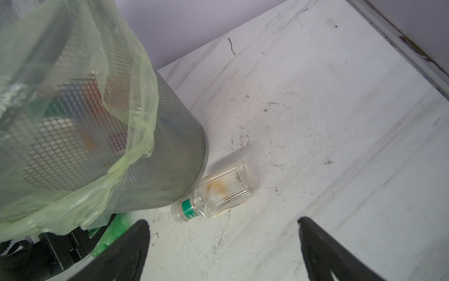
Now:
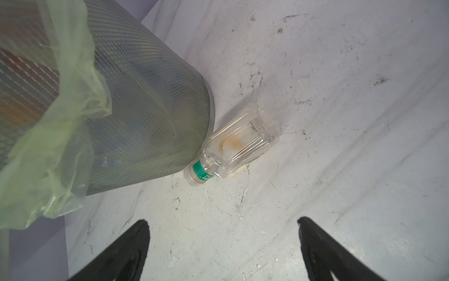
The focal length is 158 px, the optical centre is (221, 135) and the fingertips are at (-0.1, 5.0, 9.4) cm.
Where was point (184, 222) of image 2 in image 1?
[159, 260]
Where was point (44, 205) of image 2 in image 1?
[85, 217]
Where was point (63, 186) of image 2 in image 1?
[105, 204]
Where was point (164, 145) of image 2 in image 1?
[164, 180]
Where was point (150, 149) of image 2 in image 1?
[153, 183]
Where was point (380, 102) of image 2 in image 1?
[327, 177]
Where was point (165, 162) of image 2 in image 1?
[159, 195]
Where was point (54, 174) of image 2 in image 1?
[107, 194]
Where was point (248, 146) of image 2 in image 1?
[233, 193]
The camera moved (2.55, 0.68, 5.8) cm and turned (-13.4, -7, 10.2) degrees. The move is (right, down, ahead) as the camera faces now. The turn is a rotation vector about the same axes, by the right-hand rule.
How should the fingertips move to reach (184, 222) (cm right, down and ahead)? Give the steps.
In image 1: (159, 260)
Lens distortion: small, but non-square pixels can throw off triangulation
Depth by eye ≈ 30.5 cm
Right of the camera ≈ -7.2 cm
Down from the camera ≈ 15.6 cm
From the fingertips = (right, down, depth) − fingertips = (-7.2, 15.6, 30.5) − (-0.1, 5.0, 9.4) = (-7.1, 10.6, 21.1) cm
Between the fingers? no
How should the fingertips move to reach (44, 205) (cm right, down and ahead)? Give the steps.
In image 1: (85, 217)
Lens distortion: small
Without the rotation = (85, 217) rotated by (13.4, 7, -10.2) degrees = (136, 187)
Shift in x = 136 − 44 = 92 px
Pixels from centre = 136 − 221 = -85 px
Depth = (focal length × move right − pixels from centre × move ahead) / shift = (158 × 2.55 − (-85) × 5.8) / 92 = (402.9 − (-493)) / 92 = 895.9 / 92 = 9.7 cm
Right of the camera ≈ -11.0 cm
Down from the camera ≈ 4.0 cm
From the fingertips = (right, down, depth) − fingertips = (-11.0, 4.0, 9.7) − (-0.1, 5.0, 9.4) = (-10.9, -1.0, 0.3) cm
Between the fingers? no
